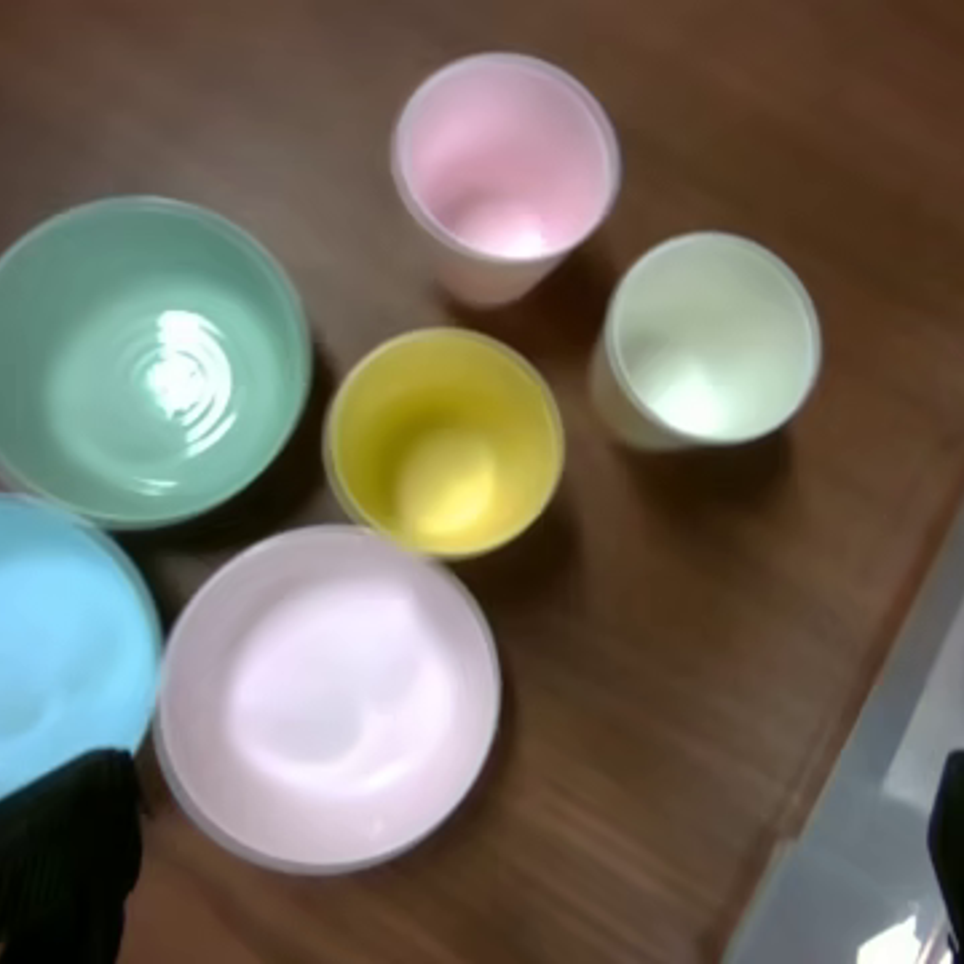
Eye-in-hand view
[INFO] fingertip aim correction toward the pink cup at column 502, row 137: Left: 2 centimetres; up: 4 centimetres.
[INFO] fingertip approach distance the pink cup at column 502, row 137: 31 centimetres.
